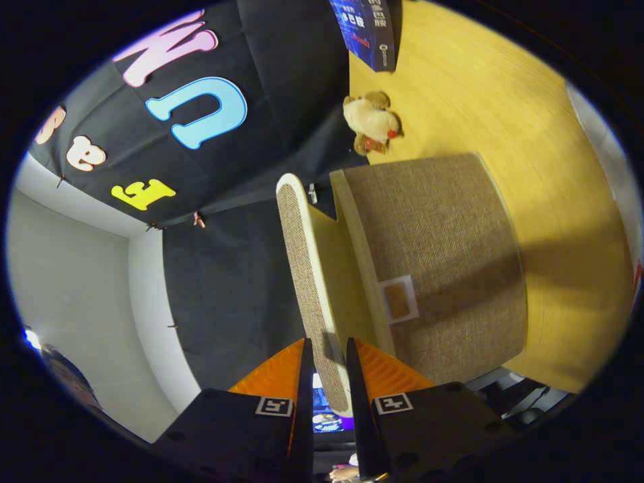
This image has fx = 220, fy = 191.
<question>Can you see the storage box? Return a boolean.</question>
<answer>True</answer>
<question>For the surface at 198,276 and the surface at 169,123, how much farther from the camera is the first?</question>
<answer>Around 57.1 cm, I think.</answer>
